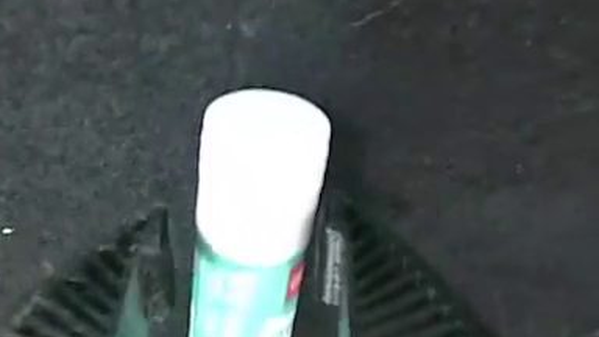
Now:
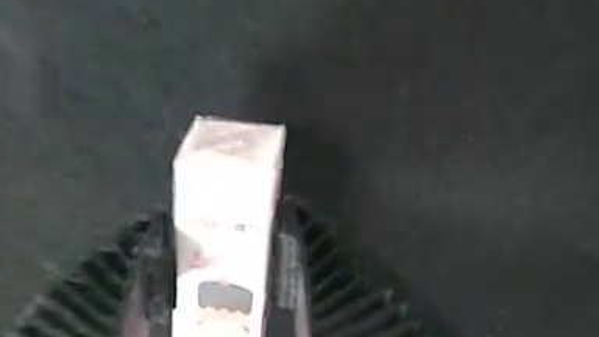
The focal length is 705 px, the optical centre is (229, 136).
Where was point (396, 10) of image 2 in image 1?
out of view
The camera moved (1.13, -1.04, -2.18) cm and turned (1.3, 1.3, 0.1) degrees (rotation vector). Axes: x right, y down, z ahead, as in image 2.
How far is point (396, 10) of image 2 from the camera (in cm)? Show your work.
In image 1: out of view, so can't triangulate
Depth by eye: about 12.3 cm
